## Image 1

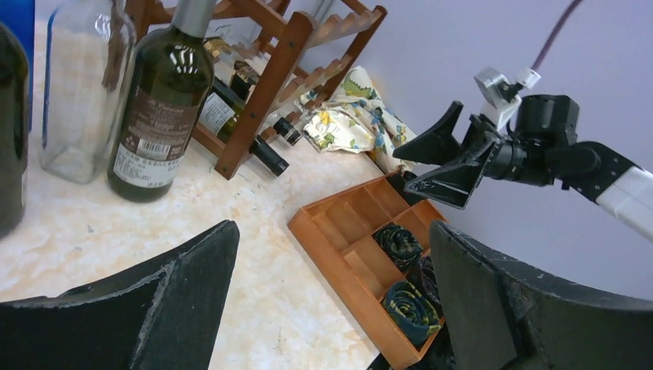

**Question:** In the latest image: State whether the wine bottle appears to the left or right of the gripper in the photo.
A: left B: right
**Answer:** A

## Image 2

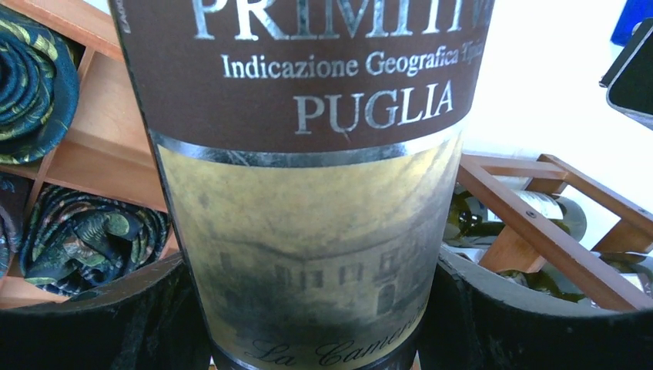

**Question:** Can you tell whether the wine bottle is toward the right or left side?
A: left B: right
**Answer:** B

